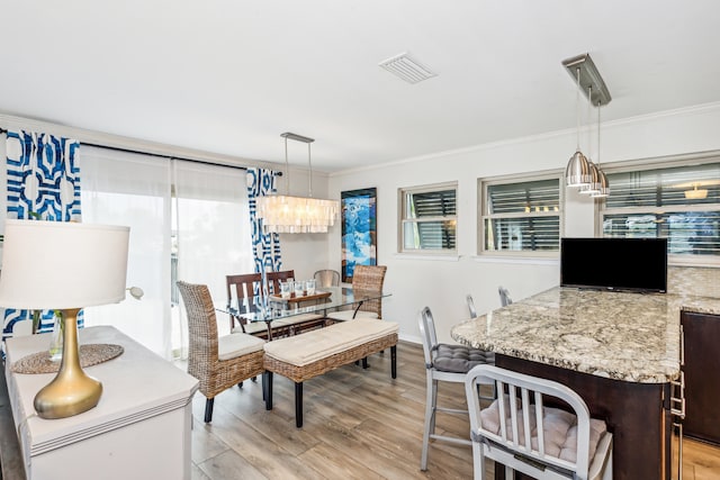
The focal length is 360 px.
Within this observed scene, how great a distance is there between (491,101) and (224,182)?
3216 millimetres

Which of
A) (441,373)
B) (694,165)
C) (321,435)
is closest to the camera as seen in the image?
(441,373)

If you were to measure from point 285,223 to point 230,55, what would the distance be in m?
1.80

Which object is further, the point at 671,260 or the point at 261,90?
the point at 671,260

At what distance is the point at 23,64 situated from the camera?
2.13 metres

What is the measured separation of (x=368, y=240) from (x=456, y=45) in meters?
3.44

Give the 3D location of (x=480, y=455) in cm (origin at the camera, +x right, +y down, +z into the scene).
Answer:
(49, 87, 145)

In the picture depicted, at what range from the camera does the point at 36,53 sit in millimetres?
1996

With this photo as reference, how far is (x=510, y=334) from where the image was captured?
1662 mm

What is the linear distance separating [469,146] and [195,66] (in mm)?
2977

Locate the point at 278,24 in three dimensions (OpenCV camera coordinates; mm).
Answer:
(-394, -1044, 1743)

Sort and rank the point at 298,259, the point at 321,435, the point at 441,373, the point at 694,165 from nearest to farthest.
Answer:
the point at 441,373 < the point at 321,435 < the point at 694,165 < the point at 298,259

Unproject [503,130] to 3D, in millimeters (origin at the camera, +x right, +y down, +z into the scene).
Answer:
(1406, -1070, 3535)

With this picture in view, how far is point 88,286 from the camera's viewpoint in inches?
40.0

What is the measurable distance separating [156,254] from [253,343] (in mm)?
1783

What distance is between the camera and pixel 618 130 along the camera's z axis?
128 inches

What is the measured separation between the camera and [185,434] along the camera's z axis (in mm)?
1242

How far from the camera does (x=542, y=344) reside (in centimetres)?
151

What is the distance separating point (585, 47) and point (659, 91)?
1.09m

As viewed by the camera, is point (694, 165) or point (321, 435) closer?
point (321, 435)

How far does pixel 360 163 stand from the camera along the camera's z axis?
5008 mm

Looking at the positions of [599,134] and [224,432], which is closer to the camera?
[224,432]

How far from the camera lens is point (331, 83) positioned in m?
2.42
